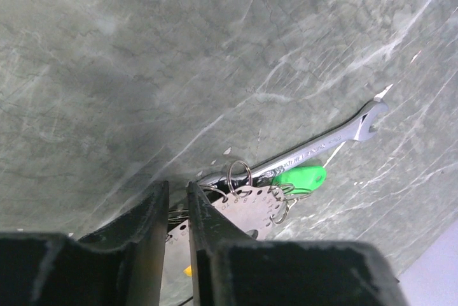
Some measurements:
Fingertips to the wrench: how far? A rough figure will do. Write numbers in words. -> Six inches
